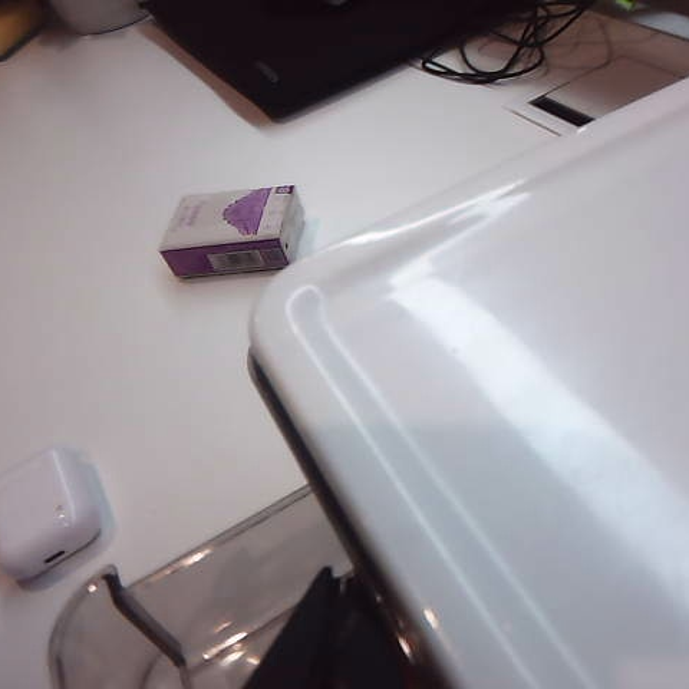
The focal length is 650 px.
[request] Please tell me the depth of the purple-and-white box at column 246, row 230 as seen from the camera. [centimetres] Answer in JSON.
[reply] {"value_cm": 38.7}
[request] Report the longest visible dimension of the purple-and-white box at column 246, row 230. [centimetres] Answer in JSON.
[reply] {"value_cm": 8.2}
